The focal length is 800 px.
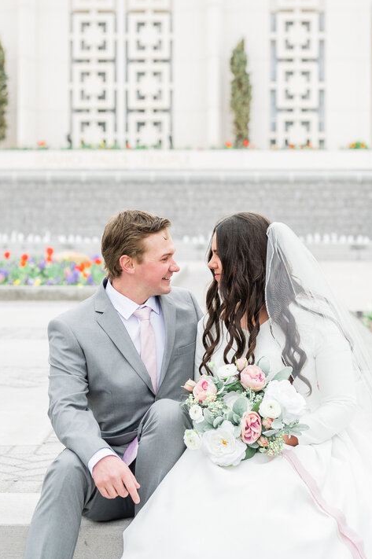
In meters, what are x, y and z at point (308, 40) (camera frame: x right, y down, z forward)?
(3.26, -6.35, 20.98)

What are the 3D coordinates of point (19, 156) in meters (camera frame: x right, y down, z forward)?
(-3.78, -2.78, 18.24)

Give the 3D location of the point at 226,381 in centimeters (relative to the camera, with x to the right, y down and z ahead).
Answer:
(13, 32, 254)

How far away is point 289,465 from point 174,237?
13353 mm

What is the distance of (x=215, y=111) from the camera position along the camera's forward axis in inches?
804

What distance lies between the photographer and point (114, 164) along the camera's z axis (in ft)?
59.6

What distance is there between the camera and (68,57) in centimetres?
2129

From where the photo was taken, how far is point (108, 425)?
9.47ft

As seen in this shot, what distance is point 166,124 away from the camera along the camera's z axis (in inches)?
838

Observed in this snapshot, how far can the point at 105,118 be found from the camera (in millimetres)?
21340

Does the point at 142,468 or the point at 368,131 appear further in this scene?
the point at 368,131

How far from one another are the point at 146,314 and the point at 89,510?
71 cm

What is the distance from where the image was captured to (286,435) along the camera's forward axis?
2518 mm

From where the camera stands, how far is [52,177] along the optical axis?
16.2m

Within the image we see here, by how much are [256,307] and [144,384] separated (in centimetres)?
50

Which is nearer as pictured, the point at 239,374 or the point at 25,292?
the point at 239,374

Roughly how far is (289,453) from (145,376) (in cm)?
61

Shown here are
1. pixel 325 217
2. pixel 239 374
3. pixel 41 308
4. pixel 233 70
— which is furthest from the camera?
pixel 233 70

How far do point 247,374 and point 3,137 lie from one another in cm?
1937

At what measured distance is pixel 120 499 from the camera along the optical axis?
2.91m

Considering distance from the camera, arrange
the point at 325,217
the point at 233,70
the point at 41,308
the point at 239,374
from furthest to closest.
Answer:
the point at 233,70 > the point at 325,217 > the point at 41,308 > the point at 239,374

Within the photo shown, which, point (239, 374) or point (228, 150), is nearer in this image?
point (239, 374)

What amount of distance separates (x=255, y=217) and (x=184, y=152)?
1565 centimetres
